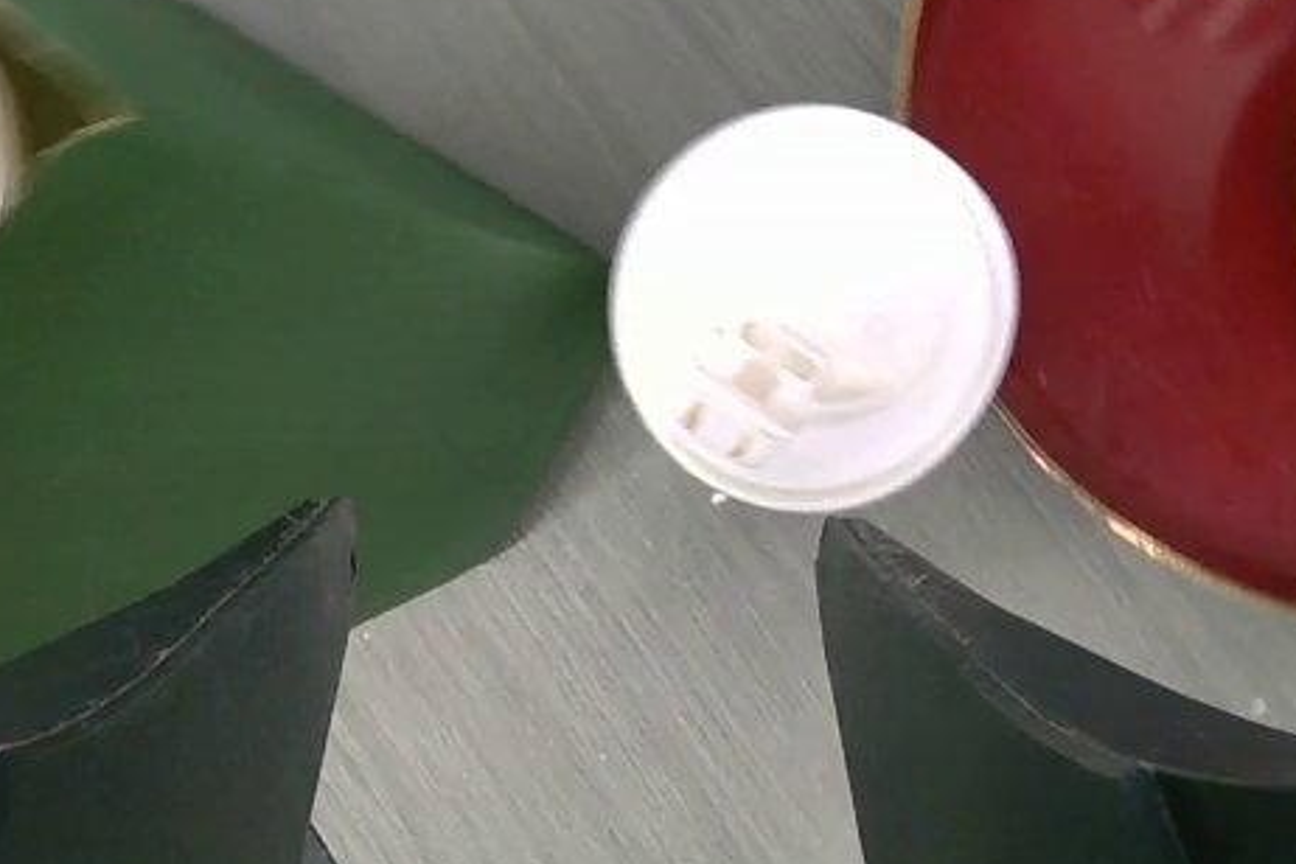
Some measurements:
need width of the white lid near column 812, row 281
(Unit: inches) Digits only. 3.4
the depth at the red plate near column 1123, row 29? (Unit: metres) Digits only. 0.328
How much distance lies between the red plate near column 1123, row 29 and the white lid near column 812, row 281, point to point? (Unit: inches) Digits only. 6.6
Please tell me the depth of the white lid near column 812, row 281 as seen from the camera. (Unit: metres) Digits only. 0.238
